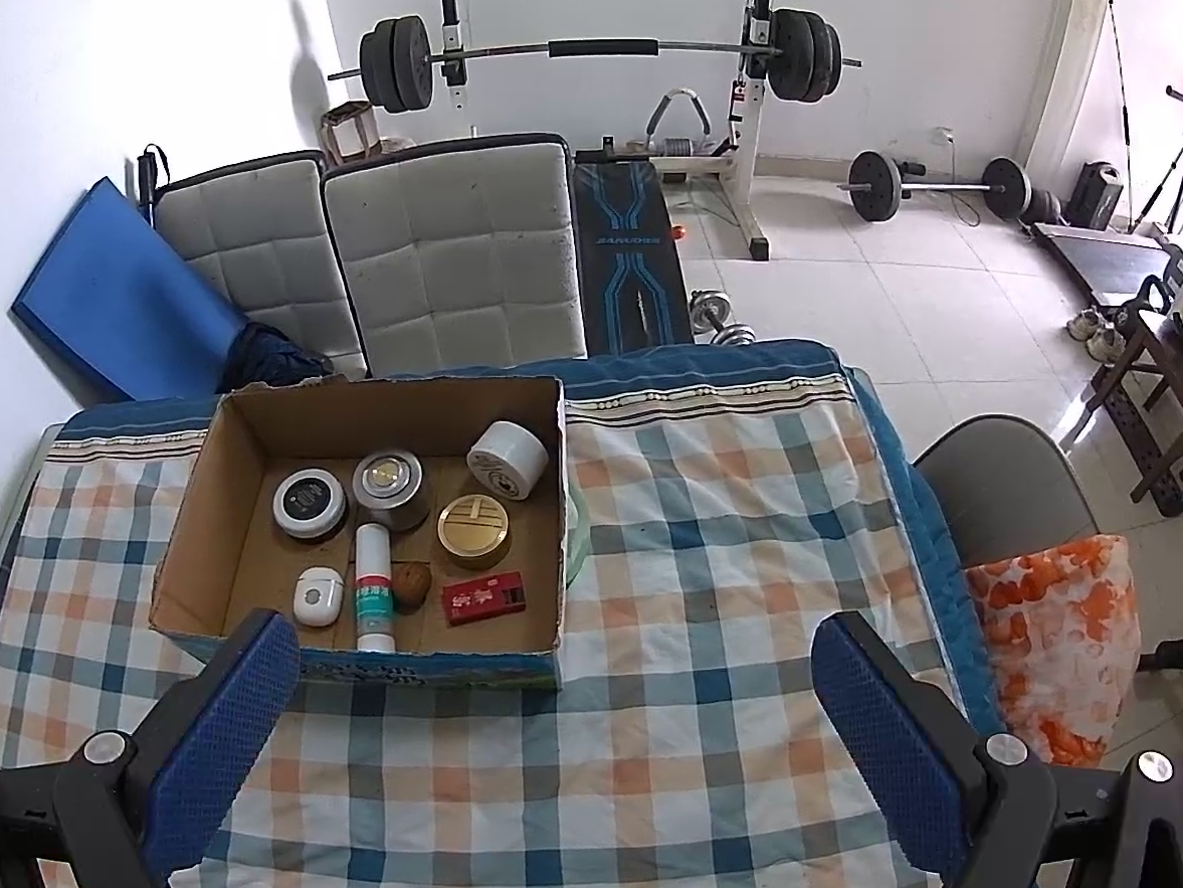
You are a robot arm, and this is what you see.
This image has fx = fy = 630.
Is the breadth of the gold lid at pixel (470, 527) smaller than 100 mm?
Yes.
